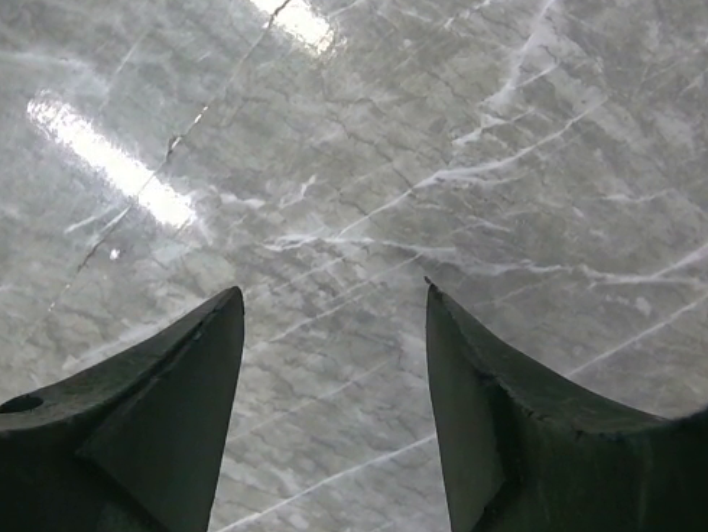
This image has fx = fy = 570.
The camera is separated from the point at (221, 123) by 23.1 cm.
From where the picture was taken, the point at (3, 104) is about 23.1 cm away.
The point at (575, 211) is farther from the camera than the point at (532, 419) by 16.8 cm.
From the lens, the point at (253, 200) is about 23.9 cm away.
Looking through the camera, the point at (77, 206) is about 24.1 cm away.
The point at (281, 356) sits 25.7 cm from the camera.
